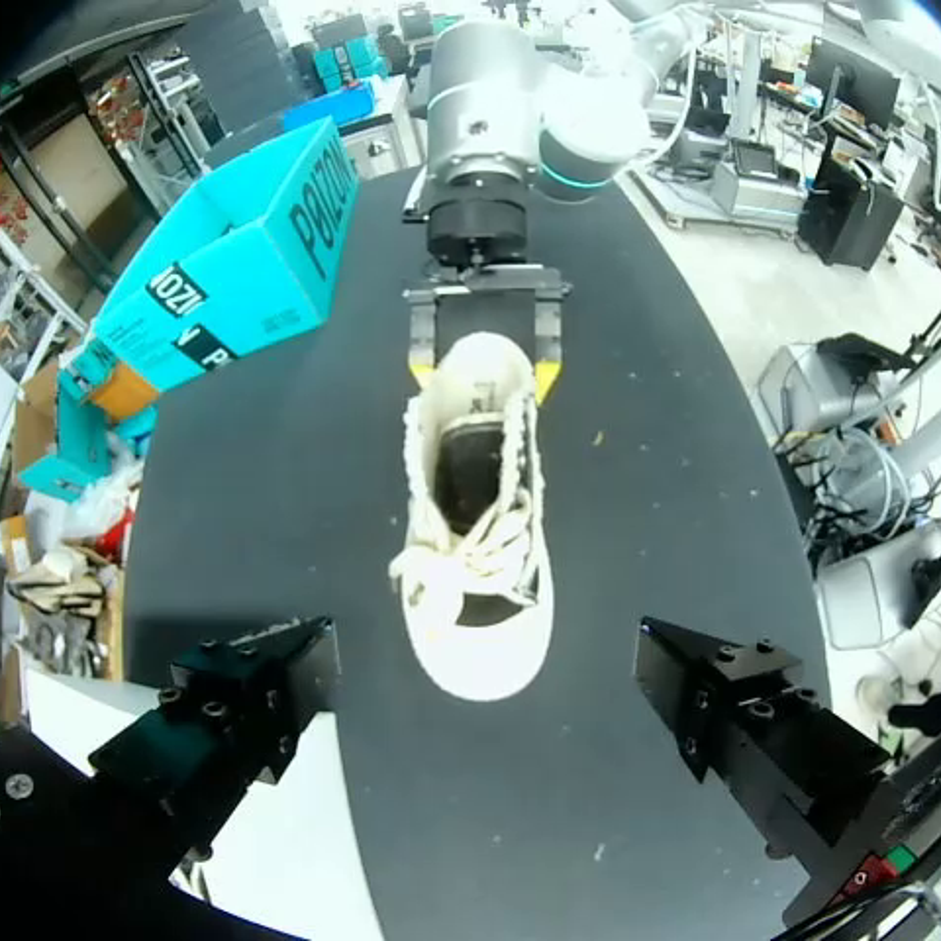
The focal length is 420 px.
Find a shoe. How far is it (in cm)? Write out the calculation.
Location: (469, 573)
Edge pixels: (408, 523), (543, 512)
Apparent size = √((543 − 408)² + (523 − 512)²) = 135 px
Real size ≈ 7.5 cm
Depth = focal length × real size ÷ apparent size = 420 × 7.5 ÷ 135 = 23.3 cm
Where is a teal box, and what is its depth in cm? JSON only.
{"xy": [234, 275], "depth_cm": 32.5}
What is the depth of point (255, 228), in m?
0.286
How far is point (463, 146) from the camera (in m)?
0.239
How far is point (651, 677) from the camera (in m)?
0.090
